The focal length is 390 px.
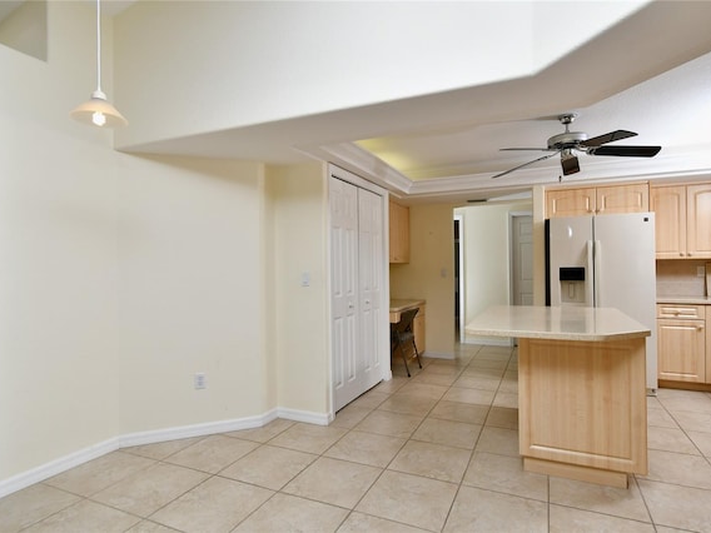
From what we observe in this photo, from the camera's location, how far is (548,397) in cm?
227

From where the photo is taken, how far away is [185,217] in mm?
2974

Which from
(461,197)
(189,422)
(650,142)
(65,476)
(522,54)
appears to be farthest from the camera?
(461,197)

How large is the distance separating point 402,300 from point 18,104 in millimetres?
4203

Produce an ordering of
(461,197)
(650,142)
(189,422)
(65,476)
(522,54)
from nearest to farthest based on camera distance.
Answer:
(522,54)
(65,476)
(189,422)
(650,142)
(461,197)

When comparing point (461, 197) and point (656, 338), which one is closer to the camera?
point (656, 338)

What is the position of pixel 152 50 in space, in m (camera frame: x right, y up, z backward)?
(-1.34, 1.43, -2.63)

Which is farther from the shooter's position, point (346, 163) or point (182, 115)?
point (346, 163)

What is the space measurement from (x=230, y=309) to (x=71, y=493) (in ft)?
4.61

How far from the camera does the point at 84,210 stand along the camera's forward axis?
2.65 metres

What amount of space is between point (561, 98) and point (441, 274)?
3.54 metres

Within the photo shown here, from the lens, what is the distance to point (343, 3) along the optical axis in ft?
6.68

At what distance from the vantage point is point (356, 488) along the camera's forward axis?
7.30 feet

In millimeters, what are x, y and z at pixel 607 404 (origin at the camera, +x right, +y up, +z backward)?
(1423, -779, -2148)

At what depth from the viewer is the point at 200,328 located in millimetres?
3020

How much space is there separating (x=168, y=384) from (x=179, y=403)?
0.55ft

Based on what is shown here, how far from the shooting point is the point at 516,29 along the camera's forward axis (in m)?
1.67

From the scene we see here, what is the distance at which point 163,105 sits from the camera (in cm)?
259

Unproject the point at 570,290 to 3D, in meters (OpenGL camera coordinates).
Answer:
(2.21, -0.25, -3.93)

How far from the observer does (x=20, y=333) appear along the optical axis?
7.70 ft

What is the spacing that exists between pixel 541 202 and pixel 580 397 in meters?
2.54

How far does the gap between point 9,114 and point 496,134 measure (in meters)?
3.35
